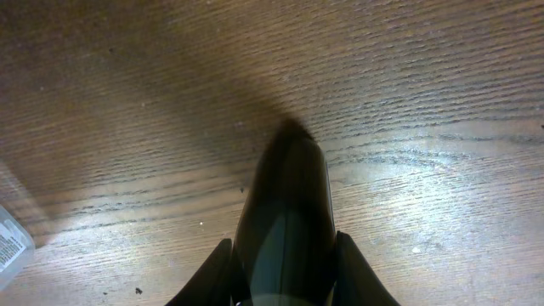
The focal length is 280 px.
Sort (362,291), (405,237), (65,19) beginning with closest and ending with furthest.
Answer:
(362,291) < (65,19) < (405,237)

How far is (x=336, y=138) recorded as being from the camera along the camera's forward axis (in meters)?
0.137

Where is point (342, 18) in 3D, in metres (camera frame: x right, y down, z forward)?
(0.030, -0.055, 0.113)

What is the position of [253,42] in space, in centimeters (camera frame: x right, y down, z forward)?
(-0.7, -4.7, 11.8)

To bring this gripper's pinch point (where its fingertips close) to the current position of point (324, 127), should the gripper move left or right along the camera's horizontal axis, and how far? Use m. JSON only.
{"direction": "right", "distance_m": 0.027}

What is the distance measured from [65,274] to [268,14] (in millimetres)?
211

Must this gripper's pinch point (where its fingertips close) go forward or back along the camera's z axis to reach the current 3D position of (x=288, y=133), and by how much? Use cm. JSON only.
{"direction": "forward", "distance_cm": 4.1}

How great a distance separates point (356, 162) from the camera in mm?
142

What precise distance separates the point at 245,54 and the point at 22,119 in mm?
117

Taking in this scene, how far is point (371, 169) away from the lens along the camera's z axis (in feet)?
0.471

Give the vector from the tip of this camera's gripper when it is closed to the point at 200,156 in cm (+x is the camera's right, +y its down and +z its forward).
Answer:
(-3.6, -3.2, 4.8)

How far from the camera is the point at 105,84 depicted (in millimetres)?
127

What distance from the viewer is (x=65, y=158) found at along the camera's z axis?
0.145 metres

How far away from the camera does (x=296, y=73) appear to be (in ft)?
0.404

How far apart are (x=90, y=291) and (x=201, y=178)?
13.1 cm

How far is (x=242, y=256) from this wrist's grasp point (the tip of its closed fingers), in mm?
16

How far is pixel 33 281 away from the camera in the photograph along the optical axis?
190 mm

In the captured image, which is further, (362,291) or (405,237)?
(405,237)

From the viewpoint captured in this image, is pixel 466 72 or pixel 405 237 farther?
pixel 405 237

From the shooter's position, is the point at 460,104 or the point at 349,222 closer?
the point at 460,104

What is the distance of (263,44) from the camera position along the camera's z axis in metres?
0.118

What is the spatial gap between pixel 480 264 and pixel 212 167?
17.7 cm

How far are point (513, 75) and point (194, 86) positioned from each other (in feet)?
0.469

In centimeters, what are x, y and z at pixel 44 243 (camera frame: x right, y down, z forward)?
(-14.3, 5.8, 17.3)

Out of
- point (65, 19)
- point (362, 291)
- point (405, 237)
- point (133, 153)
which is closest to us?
point (362, 291)

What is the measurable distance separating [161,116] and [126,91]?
19mm

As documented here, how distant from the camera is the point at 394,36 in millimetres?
115
